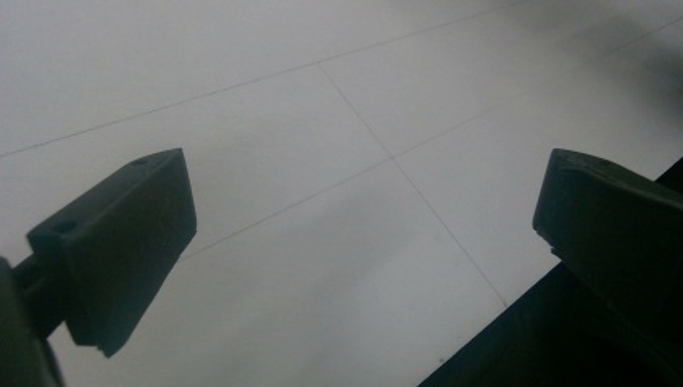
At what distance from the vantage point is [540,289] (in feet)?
0.654

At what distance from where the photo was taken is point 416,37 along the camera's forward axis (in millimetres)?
290

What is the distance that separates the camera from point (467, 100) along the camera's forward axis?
0.869 ft

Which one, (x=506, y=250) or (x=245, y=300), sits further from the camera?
(x=506, y=250)

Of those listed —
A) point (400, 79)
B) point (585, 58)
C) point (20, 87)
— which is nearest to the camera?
point (20, 87)

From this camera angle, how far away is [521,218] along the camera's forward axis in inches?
8.70

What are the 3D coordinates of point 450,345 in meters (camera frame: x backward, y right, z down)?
(-0.174, 0.054, 0.076)

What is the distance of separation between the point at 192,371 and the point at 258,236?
0.067 m

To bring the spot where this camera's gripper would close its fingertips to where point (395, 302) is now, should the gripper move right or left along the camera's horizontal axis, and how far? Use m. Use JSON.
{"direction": "right", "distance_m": 0.023}

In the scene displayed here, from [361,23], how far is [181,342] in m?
0.259

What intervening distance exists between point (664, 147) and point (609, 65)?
9.4 centimetres

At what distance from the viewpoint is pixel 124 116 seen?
0.201m

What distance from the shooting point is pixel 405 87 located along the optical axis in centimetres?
25.8

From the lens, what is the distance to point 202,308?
160 mm

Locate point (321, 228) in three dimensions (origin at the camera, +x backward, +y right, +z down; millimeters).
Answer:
(-191, -11, 19)

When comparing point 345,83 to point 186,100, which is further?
point 345,83

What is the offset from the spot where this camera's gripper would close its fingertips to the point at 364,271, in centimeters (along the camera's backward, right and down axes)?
(-7.6, 0.7, 4.6)

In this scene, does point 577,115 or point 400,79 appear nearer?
point 400,79

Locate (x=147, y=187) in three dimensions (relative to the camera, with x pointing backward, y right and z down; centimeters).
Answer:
(-7.0, -3.9, -0.1)

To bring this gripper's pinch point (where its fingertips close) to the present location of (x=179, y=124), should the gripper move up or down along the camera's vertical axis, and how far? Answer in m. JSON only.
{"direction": "up", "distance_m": 0.036}

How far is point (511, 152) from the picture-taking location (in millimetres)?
247

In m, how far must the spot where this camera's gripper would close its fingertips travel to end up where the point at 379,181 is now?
0.108

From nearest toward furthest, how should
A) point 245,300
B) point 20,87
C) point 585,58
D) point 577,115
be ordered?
point 245,300 → point 20,87 → point 577,115 → point 585,58

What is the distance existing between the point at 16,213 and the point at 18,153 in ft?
0.115

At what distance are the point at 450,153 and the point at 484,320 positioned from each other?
0.350 feet

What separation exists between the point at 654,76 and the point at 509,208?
25.1cm

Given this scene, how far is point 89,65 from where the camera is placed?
21.3 centimetres
